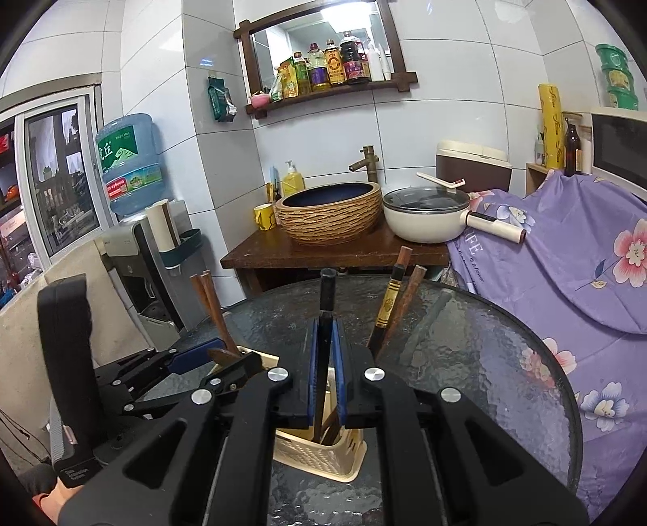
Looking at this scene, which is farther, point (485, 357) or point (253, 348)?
point (253, 348)

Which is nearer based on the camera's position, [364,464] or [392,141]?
[364,464]

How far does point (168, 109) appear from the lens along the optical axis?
715mm

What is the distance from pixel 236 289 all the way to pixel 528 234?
3.600 feet

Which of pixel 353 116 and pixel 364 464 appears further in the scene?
pixel 353 116

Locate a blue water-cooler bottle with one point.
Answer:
(130, 161)

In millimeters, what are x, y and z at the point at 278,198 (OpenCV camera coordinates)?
(-211, -297, 1129)

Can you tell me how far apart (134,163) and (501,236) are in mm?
1206

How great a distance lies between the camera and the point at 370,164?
951 mm

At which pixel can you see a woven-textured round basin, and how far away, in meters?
(328, 216), 0.742 meters

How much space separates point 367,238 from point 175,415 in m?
0.796

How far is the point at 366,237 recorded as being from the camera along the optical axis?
825mm

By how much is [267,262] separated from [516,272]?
77.7cm

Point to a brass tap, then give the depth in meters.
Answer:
(365, 161), 0.936 meters

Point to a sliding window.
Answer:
(52,177)

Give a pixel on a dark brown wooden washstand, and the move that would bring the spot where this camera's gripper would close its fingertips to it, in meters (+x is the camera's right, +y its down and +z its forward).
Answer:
(336, 253), offset (0.040, -0.061, 0.634)

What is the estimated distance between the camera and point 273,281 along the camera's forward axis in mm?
1036

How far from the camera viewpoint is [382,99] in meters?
0.875

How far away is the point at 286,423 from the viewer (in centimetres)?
6.3

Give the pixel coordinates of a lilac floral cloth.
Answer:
[566, 259]

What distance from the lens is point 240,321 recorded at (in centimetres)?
53.8

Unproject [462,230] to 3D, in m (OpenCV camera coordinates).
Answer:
(0.411, -0.093, 0.646)

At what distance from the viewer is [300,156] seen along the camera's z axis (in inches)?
43.33
